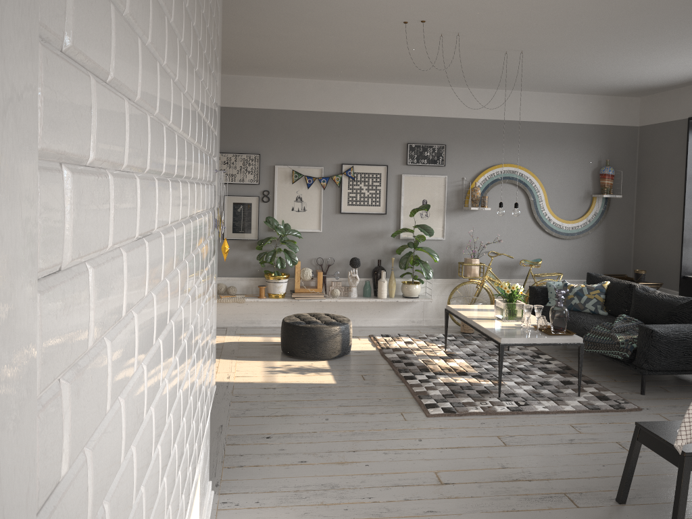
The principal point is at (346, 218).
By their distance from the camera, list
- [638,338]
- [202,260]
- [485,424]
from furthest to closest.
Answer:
[638,338] > [485,424] > [202,260]

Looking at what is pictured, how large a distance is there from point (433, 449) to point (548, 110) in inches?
203

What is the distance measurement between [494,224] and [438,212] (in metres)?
0.76

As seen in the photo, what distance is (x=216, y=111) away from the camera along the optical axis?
289cm

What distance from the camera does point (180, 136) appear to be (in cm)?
162

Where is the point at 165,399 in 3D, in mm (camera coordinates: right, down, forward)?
(-424, 423, 1402)

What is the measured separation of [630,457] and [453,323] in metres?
4.36

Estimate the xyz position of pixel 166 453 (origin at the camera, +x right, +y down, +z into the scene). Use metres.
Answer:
(-0.43, 0.57, 1.44)

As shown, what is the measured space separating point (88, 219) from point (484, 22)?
14.5 ft

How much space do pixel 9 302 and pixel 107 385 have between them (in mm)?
381

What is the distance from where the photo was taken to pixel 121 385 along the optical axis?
3.11 feet

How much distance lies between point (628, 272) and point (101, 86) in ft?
27.1

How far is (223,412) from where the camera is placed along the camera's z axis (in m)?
4.42

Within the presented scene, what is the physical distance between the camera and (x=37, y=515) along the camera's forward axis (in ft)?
2.00

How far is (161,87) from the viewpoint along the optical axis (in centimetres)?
126

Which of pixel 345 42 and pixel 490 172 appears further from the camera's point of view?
pixel 490 172

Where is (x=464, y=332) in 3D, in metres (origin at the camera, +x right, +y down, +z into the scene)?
(1.42, 1.36, 7.14)

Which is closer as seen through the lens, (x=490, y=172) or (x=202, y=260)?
(x=202, y=260)

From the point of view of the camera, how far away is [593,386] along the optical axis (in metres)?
5.23

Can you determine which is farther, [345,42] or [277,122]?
[277,122]

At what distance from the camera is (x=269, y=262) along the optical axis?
7.03 meters

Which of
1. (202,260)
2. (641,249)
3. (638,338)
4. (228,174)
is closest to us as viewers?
(202,260)

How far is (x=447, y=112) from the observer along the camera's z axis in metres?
7.46
